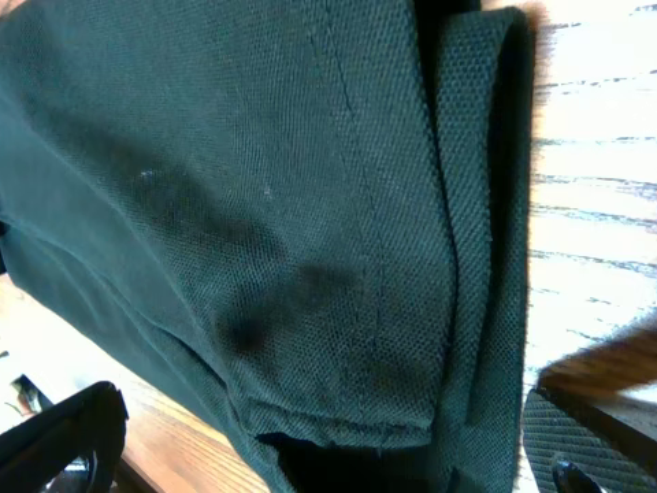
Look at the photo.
> In the wrist camera, up or down from the end effector centerline, how far is the T-shirt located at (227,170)? [centimetres] Roughly is fine. Number only. Positive means down.
-4
> Still short of the T-shirt after the jaws advance 5.4 cm straight ahead? (Y/N)
N
